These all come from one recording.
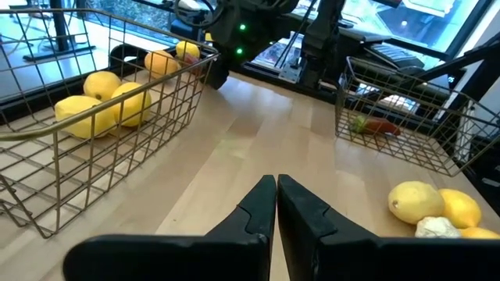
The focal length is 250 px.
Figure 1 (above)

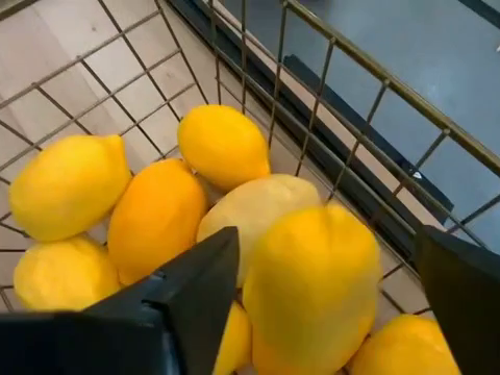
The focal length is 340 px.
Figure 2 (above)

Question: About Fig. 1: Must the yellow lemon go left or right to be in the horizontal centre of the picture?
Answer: left

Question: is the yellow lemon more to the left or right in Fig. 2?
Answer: left

